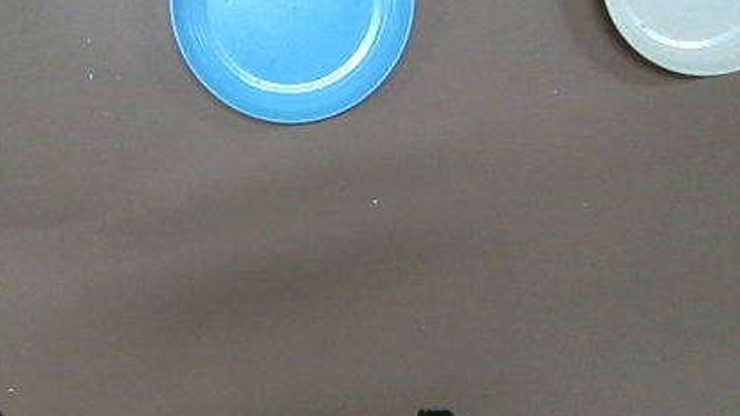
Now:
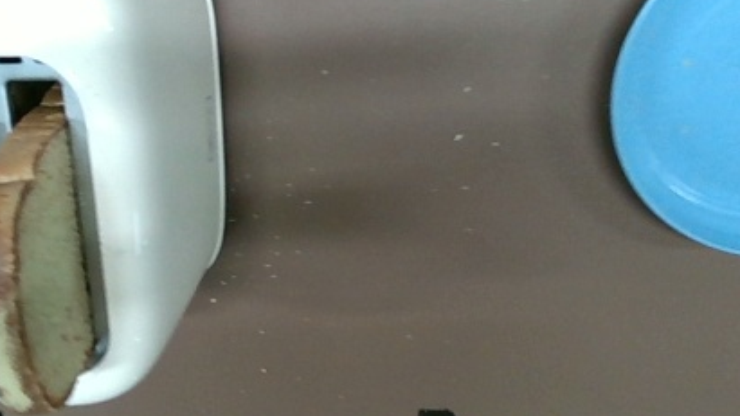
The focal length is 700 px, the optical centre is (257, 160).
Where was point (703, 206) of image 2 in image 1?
[264, 96]
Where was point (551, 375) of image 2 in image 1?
[207, 249]
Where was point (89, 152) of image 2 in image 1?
out of view
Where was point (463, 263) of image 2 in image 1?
[120, 172]
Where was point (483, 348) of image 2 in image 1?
[152, 237]
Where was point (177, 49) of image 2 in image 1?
out of view
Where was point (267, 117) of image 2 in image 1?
out of view
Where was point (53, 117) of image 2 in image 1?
out of view
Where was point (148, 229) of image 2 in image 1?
out of view
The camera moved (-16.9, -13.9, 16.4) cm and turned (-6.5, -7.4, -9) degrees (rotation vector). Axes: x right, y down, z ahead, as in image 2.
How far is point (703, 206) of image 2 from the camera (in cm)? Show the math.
Same point in image 1: (264, 96)
Lens distortion: small
Corrected for the turn = (264, 96) rotated by (6.5, 7.4, 9) degrees = (372, 23)
Shift in x = 372 - 703 = -331 px
Pixels from centre = 372 - 257 = 115 px
Depth = (focal length · move right - pixels from centre · move ahead) / shift = (700 · (-16.9) - 115 · 16.4) / (-331) = (-11830 - 1886) / (-331) = -13716 / (-331) = 41.4 cm
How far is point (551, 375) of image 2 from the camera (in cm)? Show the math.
Same point in image 1: (207, 249)
Lens distortion: small
Corrected for the turn = (207, 249) rotated by (6.5, 7.4, 9) degrees = (290, 167)
Shift in x = 290 - 551 = -261 px
Pixels from centre = 290 - 257 = 33 px
Depth = (focal length · move right - pixels from centre · move ahead) / shift = (700 · (-16.9) - 33 · 16.4) / (-261) = (-11830 - 541.2) / (-261) = -12371.2 / (-261) = 47.4 cm
